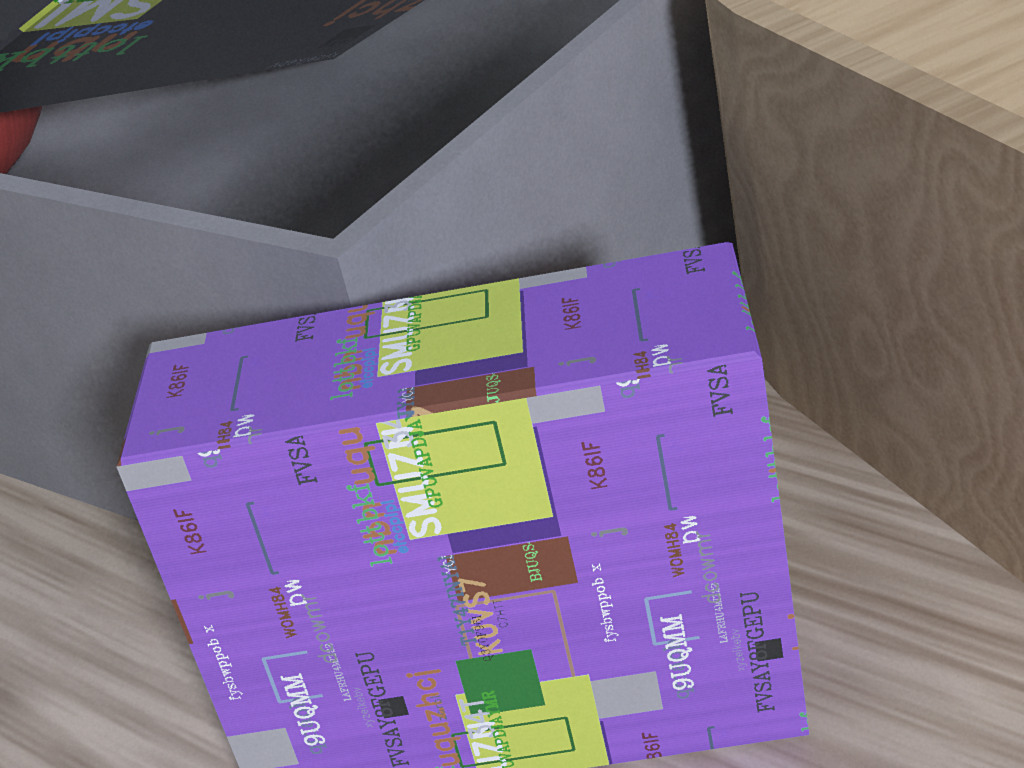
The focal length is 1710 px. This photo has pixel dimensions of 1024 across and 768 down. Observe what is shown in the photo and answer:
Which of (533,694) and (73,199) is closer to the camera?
(533,694)

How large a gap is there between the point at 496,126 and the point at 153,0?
0.397 ft

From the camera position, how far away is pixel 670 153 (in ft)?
1.069

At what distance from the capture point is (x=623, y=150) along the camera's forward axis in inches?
12.27

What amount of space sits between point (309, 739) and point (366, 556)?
0.122 ft

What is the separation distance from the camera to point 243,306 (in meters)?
0.272

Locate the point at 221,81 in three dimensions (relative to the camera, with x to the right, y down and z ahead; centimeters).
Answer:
(-8.4, -8.8, 49.6)

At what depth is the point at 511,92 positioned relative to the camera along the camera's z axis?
11.25 inches

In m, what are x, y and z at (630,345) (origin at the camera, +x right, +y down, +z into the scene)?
(0.016, -0.005, 0.224)

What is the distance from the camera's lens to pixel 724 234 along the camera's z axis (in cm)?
35.1

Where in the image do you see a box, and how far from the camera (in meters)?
(479,523), 0.232 meters

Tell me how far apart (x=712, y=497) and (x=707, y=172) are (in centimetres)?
12.4

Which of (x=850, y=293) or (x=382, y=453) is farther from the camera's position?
(x=850, y=293)

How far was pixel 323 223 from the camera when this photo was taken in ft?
1.357

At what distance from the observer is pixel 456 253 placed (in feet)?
0.904

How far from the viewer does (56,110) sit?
1.645 feet

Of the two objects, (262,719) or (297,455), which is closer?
(297,455)

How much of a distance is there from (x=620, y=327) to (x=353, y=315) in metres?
0.040
